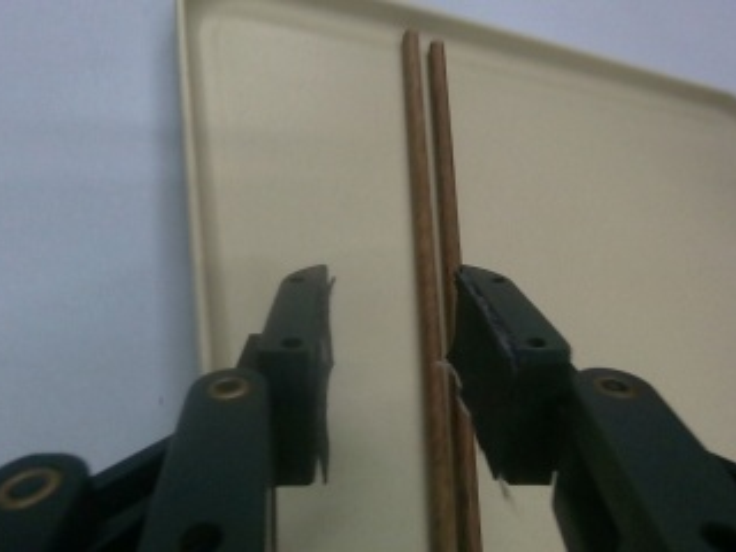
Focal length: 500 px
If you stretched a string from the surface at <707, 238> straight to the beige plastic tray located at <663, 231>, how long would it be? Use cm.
3.5
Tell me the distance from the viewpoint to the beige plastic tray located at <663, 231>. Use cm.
25.6
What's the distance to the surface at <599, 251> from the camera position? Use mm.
225
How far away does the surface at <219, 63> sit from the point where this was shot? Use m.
0.176
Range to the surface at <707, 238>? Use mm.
271
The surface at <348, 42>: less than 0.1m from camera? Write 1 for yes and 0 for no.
0
